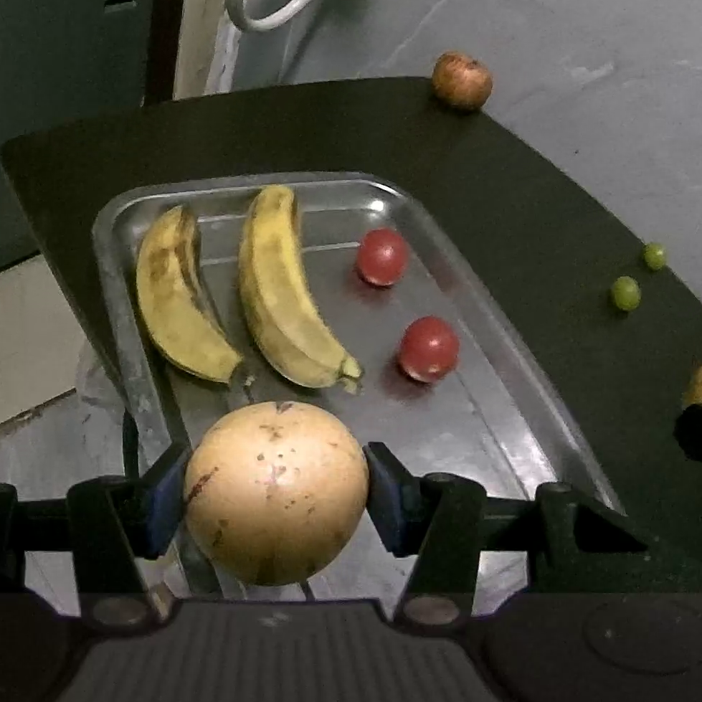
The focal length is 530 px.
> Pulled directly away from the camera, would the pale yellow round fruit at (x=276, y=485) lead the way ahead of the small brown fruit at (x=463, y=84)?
no
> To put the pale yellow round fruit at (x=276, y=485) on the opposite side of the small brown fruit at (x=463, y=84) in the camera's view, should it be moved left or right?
right
